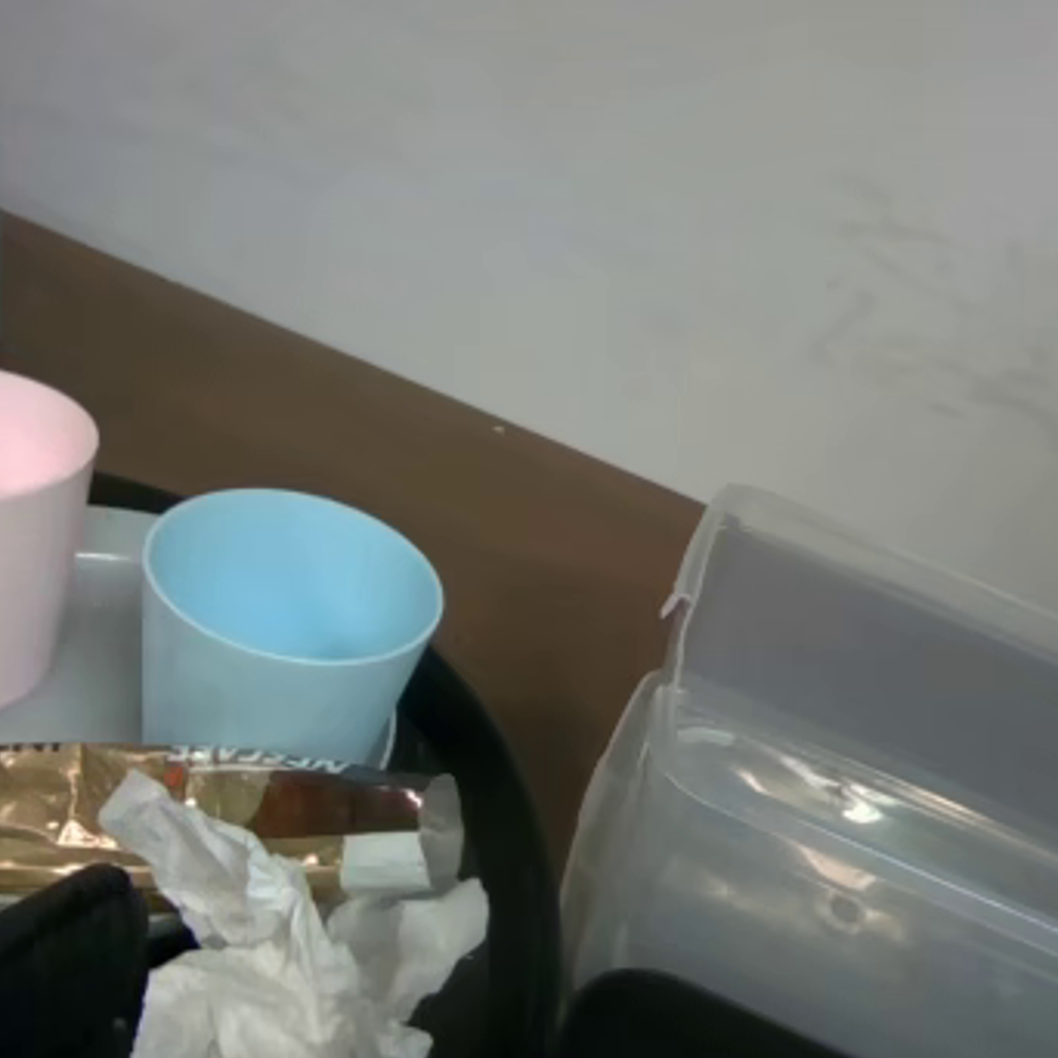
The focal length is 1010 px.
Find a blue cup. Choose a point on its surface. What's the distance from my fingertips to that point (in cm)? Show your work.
Where the fingertips would meet: pixel (616, 922), depth ~ 9.5 cm
Blue cup: pixel (295, 592), depth ~ 30.5 cm
Ahead = object depth - fingertip depth = 30.5 - 9.5 = 21.0 cm
Right of the fingertips ~ -9.8 cm
Down from the fingertips ~ -2.3 cm
Distance = sqrt(ahead**2 + right**2 + down**2) = sqrt(21.0**2 + (-9.8)**2 + (-2.3)**2) = 23.3 cm
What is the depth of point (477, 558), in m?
0.489
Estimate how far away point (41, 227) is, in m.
0.648
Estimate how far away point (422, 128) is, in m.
0.577
